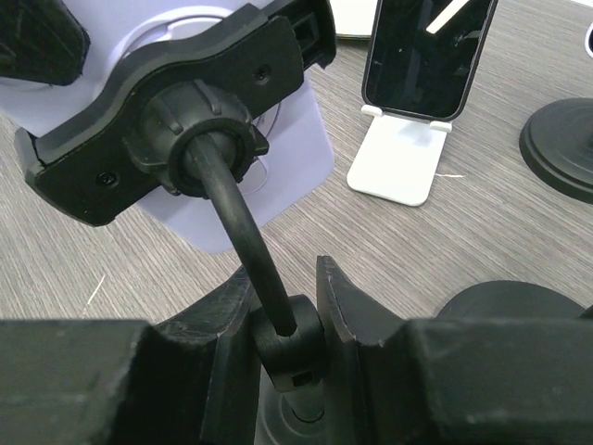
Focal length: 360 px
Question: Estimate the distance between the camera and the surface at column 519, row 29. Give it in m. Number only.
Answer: 0.412

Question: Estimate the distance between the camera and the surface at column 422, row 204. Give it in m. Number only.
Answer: 0.284

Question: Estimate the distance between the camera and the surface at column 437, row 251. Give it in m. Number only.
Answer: 0.264

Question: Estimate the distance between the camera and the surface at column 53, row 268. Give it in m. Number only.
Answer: 0.281

